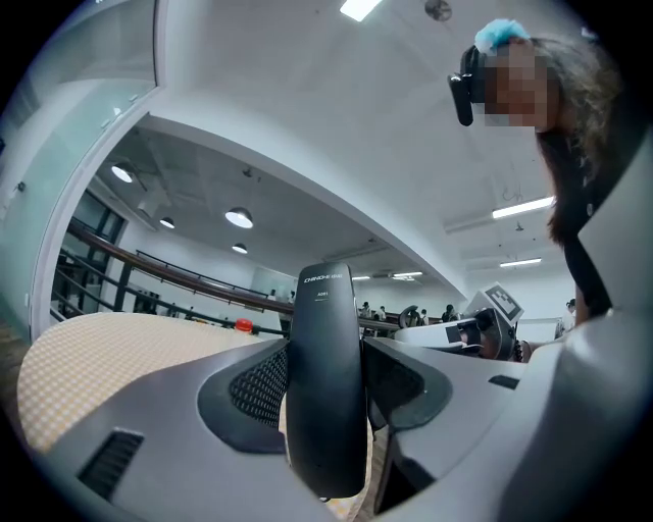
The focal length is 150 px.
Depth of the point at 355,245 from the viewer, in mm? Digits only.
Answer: 4899
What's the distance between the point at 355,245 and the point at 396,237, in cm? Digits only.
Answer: 289.1
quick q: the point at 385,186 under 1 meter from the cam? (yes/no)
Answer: no
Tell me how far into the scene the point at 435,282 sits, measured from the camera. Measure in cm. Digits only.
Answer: 524.7
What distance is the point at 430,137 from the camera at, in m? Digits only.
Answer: 1.674
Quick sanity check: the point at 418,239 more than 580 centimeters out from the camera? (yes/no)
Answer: no
